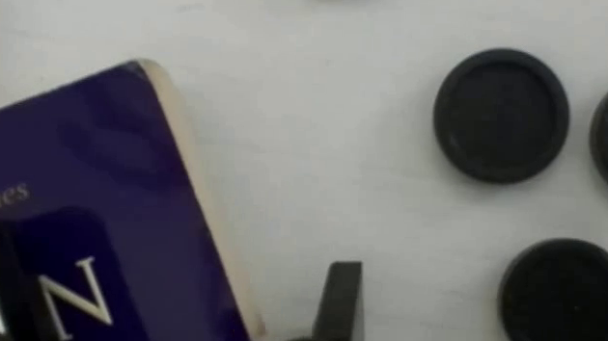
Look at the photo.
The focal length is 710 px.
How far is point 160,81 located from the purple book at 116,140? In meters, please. Roughly 0.014 meters in a straight line.
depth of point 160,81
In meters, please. Somewhere near 0.147 meters.
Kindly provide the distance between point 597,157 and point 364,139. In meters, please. ~0.054 meters
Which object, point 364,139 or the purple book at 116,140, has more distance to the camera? Looks like point 364,139.
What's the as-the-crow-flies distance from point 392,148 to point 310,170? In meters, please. Estimated: 0.020 meters.
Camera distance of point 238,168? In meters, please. 0.171 meters or so.
